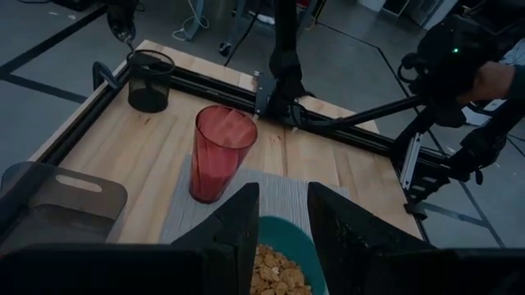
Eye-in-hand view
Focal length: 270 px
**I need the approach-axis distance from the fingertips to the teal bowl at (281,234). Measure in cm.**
25.2 centimeters

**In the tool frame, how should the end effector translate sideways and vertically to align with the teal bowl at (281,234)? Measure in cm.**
1.6 centimeters right and 21.4 centimeters down

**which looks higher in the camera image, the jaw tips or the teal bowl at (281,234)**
the jaw tips

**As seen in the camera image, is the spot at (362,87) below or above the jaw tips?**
above

